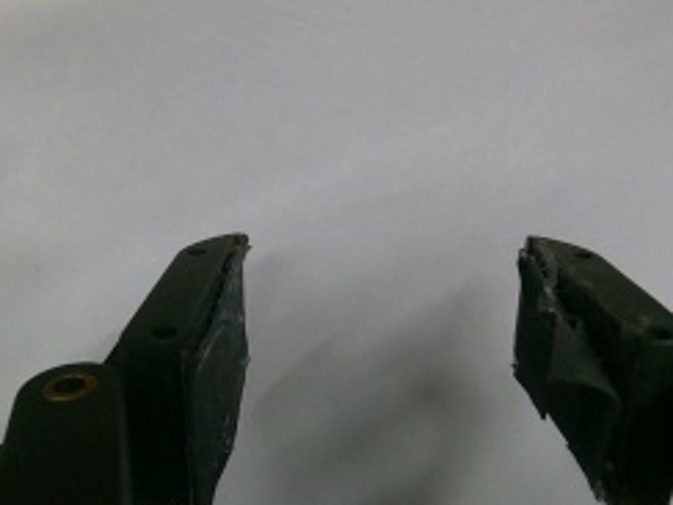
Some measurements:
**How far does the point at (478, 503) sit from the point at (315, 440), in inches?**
Roughly 1.2 in.

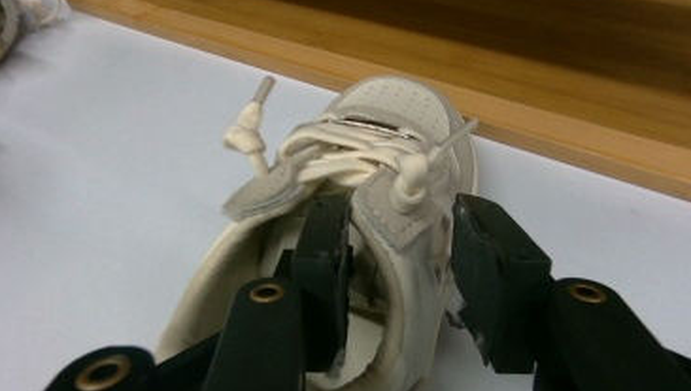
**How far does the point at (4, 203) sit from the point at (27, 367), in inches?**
Roughly 3.6 in.

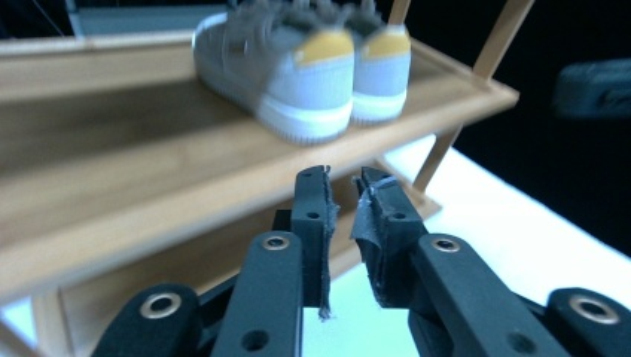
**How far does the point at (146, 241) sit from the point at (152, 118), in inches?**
Roughly 4.0 in.

